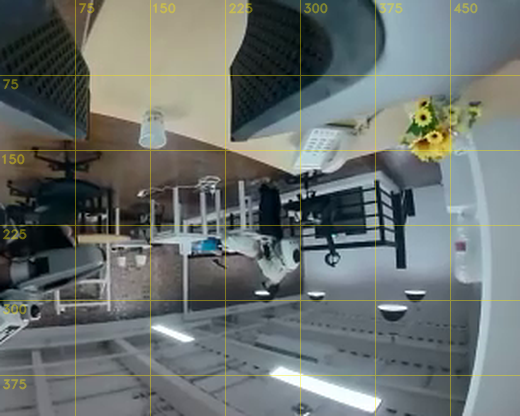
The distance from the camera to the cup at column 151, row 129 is 61 centimetres.
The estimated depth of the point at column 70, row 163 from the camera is 204 centimetres.
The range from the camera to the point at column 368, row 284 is 579 centimetres.
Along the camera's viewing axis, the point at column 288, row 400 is 288 centimetres out.
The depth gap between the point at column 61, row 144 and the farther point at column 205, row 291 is 344 centimetres.
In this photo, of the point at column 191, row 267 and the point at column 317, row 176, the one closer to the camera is the point at column 317, row 176.
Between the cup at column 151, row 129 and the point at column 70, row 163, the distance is 210 centimetres.
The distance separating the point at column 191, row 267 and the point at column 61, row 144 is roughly 391 centimetres.
